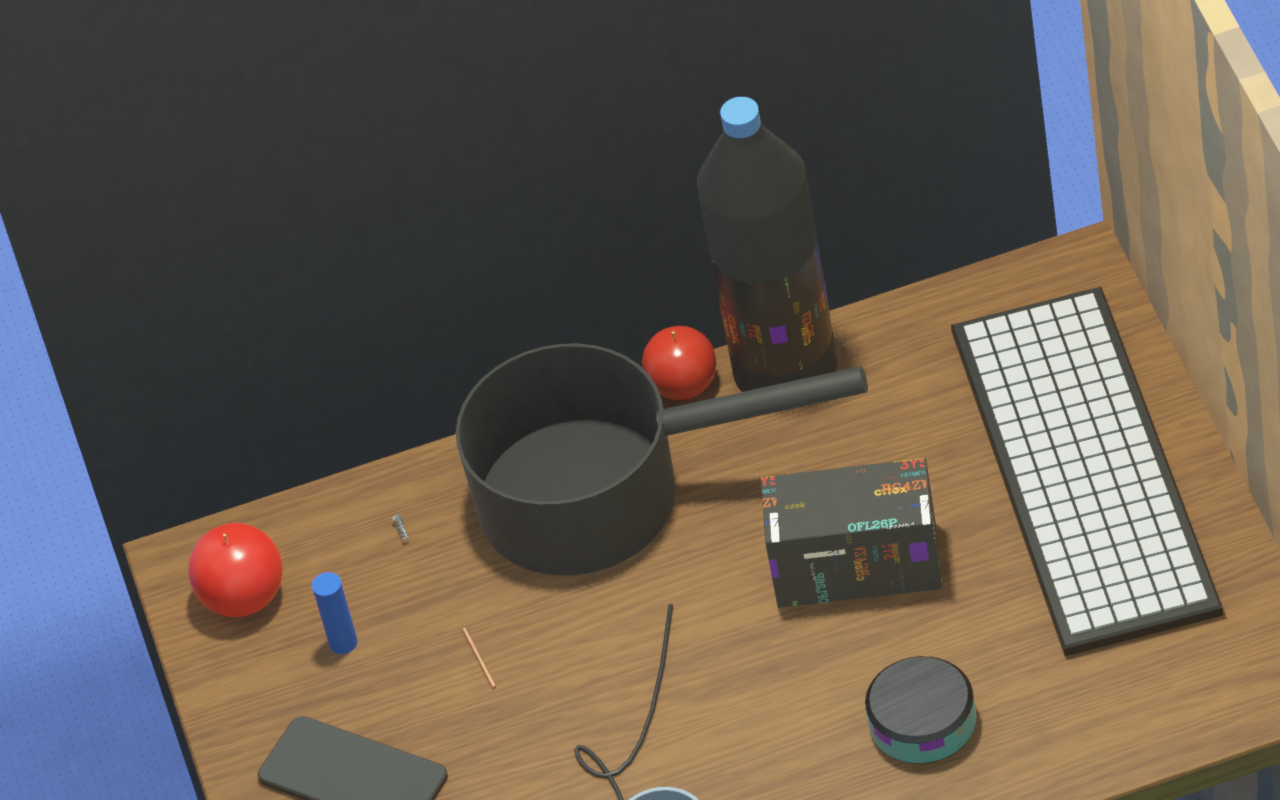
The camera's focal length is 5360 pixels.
The estimated depth of the cylinder at (x=334, y=613) from the camera is four hundred thirty centimetres.
The keyboard at (x=1085, y=472) lies at roughly four hundred thirty-three centimetres from the camera.
The additional distance from the camera to point (x=55, y=628), beyond point (x=1053, y=573), is one hundred three centimetres.
